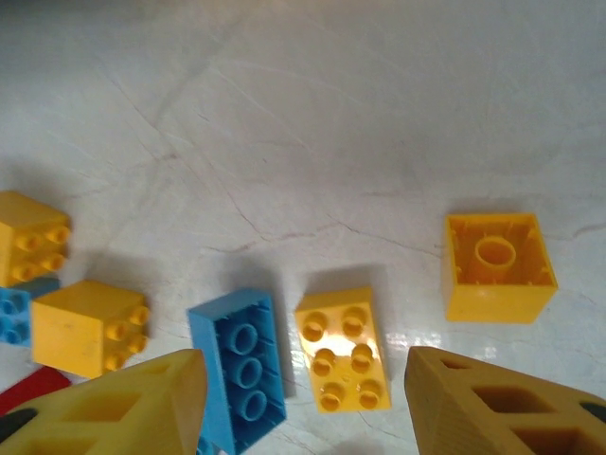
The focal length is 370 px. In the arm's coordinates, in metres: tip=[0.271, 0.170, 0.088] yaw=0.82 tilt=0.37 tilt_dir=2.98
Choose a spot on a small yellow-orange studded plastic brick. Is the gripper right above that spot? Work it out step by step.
Small yellow-orange studded plastic brick: pixel (339, 336)
Spot straight below the gripper: (338, 284)
Offset right in the image ≈ 0.002 m
Offset up in the image ≈ -0.018 m
Image right, in the arm's axes = (cos(yaw), sin(yaw)) = (cos(0.82), sin(0.82)) = (0.682, 0.731)
Image up, in the arm's axes = (-sin(yaw), cos(yaw)) = (-0.731, 0.682)
Move = offset right · image right + offset up · image up = 0.002 · (0.682, 0.731) + (-0.018) · (-0.731, 0.682) = (0.015, -0.011) m
Target = tip + move = (0.271, 0.170) + (0.015, -0.011) = (0.286, 0.159) m
Length of the move = √(0.015² + (-0.011)²) = 0.019 m
Lined up (within 0.02 m)? 0.019 < 0.02, so yes
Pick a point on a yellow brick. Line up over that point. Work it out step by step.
Yellow brick: pixel (34, 229)
Spot straight below the gripper: (338, 284)
Offset right in the image ≈ -0.142 m
Offset up in the image ≈ 0.025 m
Image right, in the arm's axes = (cos(yaw), sin(yaw)) = (cos(0.82), sin(0.82)) = (0.682, 0.731)
Image up, in the arm's axes = (-sin(yaw), cos(yaw)) = (-0.731, 0.682)
Move = offset right · image right + offset up · image up = -0.142 · (0.682, 0.731) + 0.025 · (-0.731, 0.682) = (-0.115, -0.087) m
Target = tip + move = (0.271, 0.170) + (-0.115, -0.087) = (0.156, 0.083) m
Length of the move = √((-0.115)² + (-0.087)²) = 0.144 m
Lined up to begin with (within 0.02 m)? 0.144 ≥ 0.02, so no
